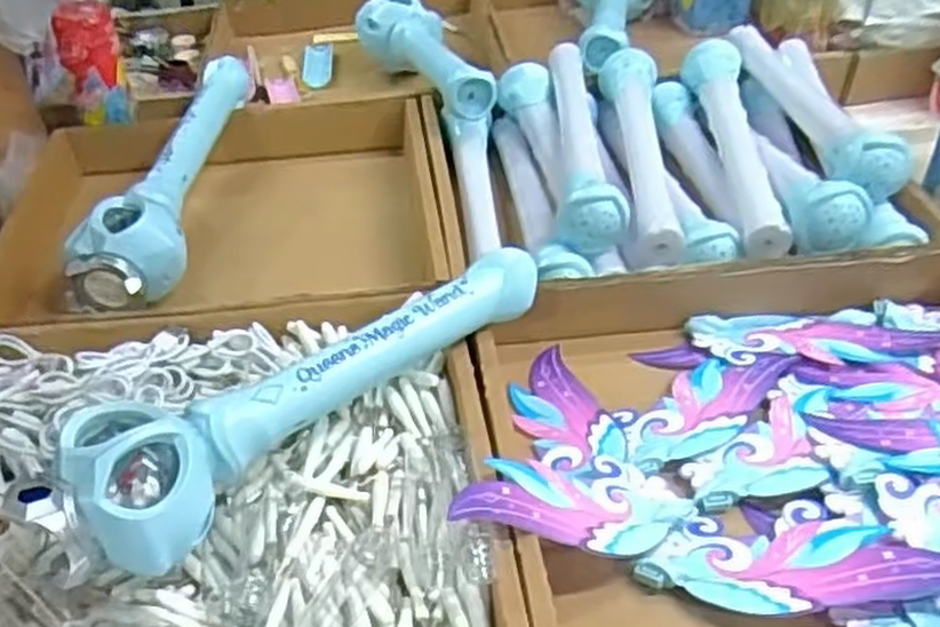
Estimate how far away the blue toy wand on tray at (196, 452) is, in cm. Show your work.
Opposite edges: (97, 553), (514, 247)
Physical span ~ 32.3 cm
Span in the image = sqrt((514 - 97)**2 + (553 - 247)**2) = 517 px
Focal length ~ 880 px
Depth = focal length * physical span / span in the image = 880 * 32.3 / 517 = 55.0 cm
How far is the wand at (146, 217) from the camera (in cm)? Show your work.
Opposite edges: (253, 82), (72, 307)
Physical span ~ 26.9 cm
Span in the image = sqrt((253 - 72)**2 + (307 - 82)**2) = 289 px
Depth = focal length * physical span / span in the image = 880 * 26.9 / 289 = 81.9 cm
